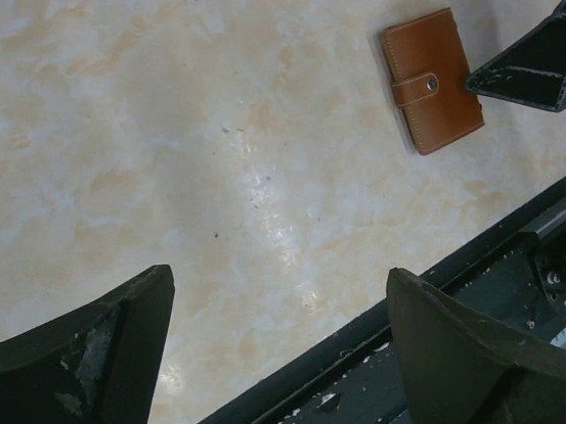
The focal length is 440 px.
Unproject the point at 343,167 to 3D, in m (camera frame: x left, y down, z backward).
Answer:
(-0.047, -0.035, -0.347)

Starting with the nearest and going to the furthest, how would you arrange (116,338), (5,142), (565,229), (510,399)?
(510,399)
(116,338)
(5,142)
(565,229)

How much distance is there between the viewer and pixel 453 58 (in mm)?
372

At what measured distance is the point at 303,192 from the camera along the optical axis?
0.333 m

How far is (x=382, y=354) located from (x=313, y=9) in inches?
11.01

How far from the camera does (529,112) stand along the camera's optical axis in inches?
17.15

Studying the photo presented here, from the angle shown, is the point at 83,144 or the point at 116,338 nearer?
the point at 116,338

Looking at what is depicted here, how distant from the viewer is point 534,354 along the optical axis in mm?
77

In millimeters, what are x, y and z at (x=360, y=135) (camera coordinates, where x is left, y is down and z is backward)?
(-62, -61, -353)

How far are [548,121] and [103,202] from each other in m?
0.425

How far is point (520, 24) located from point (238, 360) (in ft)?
1.313

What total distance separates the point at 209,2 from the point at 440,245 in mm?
272

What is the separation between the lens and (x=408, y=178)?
37.6 centimetres

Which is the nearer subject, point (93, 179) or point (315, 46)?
point (93, 179)

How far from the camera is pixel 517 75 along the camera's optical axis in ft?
1.098

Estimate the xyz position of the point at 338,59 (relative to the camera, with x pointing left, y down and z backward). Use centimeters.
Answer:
(-4.2, -11.7, -34.2)

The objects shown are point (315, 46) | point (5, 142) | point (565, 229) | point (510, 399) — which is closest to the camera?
point (510, 399)

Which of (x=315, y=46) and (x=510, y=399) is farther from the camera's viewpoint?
(x=315, y=46)

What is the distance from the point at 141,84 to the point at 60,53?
4.8cm

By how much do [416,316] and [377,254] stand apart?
0.828 ft

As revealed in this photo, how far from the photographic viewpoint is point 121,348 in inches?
3.96

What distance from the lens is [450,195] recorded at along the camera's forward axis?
0.396 meters

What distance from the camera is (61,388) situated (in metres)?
0.073
